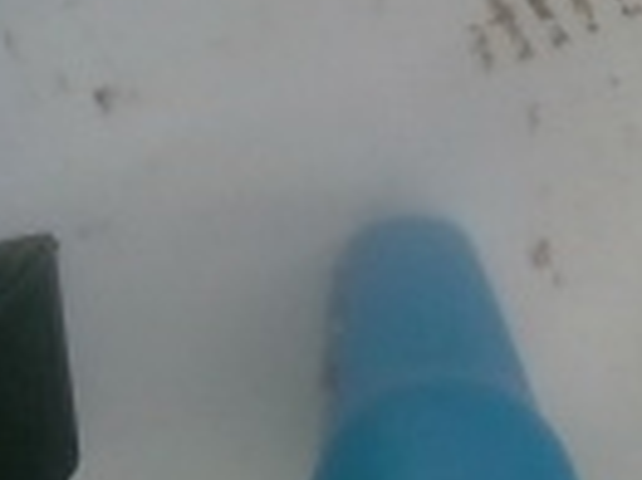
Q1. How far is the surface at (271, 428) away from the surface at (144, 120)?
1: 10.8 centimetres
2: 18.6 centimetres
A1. 1

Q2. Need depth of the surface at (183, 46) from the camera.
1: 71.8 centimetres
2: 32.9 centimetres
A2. 2

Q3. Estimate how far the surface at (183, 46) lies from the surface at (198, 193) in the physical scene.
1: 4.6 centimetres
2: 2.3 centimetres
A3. 1

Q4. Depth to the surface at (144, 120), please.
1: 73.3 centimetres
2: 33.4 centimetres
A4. 2

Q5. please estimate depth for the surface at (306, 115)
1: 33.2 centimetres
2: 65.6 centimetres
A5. 1

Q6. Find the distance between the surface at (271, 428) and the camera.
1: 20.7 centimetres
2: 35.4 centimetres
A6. 2

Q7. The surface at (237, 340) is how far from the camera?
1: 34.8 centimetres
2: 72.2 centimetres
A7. 1

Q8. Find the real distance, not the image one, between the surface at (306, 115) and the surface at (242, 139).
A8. 2.1 centimetres.

